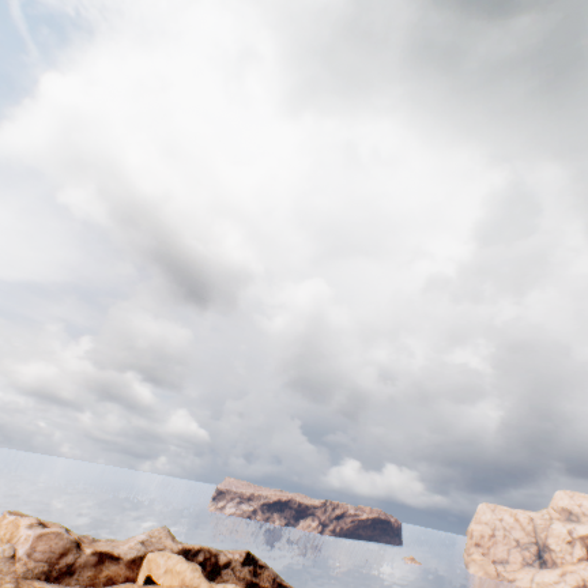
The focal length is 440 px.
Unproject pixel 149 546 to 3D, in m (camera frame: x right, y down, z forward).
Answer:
(-20.49, 36.36, 57.51)

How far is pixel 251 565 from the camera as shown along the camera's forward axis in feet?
218

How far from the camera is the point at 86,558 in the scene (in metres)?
49.9

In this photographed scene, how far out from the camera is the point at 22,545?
157ft

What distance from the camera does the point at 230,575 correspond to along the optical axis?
63011 millimetres

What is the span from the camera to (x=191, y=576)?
159 ft

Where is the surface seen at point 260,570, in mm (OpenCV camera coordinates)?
(-5631, 46328, 67334)

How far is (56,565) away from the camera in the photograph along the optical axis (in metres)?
47.5

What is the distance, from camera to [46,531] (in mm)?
49651

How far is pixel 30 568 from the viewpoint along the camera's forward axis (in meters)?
45.9

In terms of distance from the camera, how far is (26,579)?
4491 cm

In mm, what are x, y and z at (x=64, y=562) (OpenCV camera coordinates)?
(-27432, 32780, 48231)
